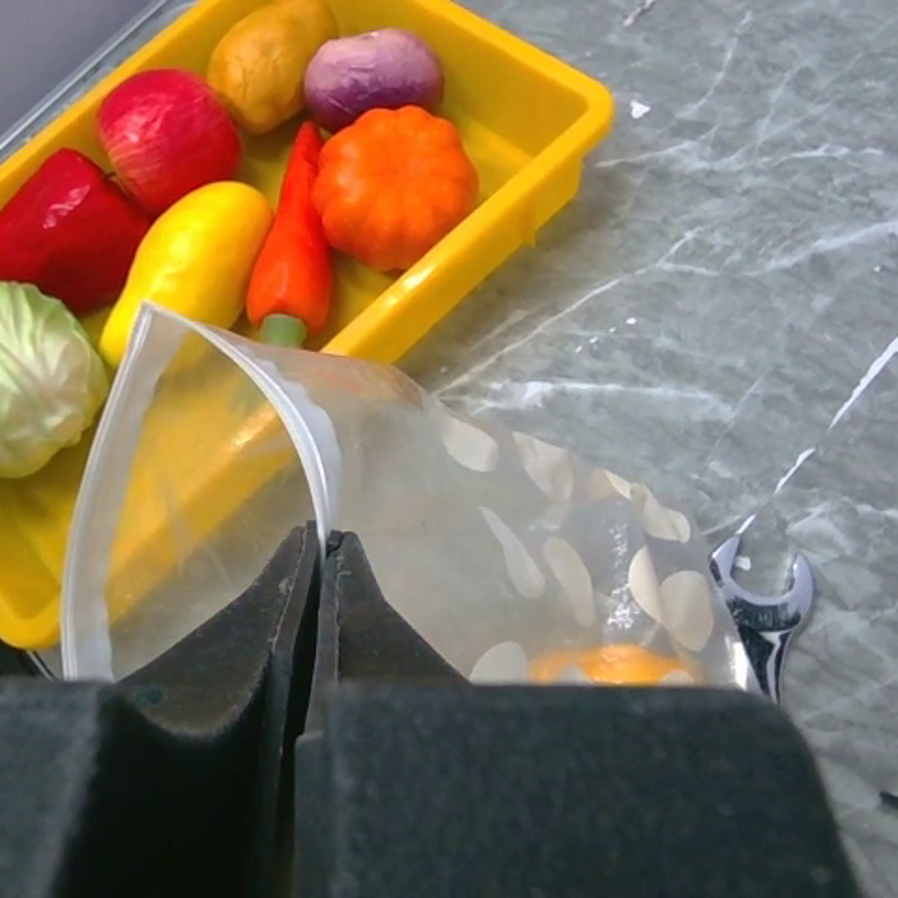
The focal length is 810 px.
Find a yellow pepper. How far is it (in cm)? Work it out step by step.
Location: (193, 262)
Edges: (136, 256), (242, 304)
Size in pixels = √((242 - 136)² + (304 - 256)²) = 116 px
Physical size ≈ 6.0 cm
Distance = focal length × physical size / size in pixels = 810 × 6.0 / 116 = 41.9 cm
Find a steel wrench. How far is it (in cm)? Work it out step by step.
Location: (764, 608)
Edges: (738, 626), (817, 592)
Size in pixels = √((817 - 738)² + (626 - 592)²) = 86 px
Physical size ≈ 3.6 cm
Distance = focal length × physical size / size in pixels = 810 × 3.6 / 86 = 33.9 cm
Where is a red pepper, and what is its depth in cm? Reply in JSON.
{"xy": [66, 225], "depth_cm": 42.5}
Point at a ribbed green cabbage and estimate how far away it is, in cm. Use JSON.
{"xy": [2, 375], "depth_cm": 37.6}
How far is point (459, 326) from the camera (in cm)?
42.1
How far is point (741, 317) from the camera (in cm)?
38.9
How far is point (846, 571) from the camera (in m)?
0.335
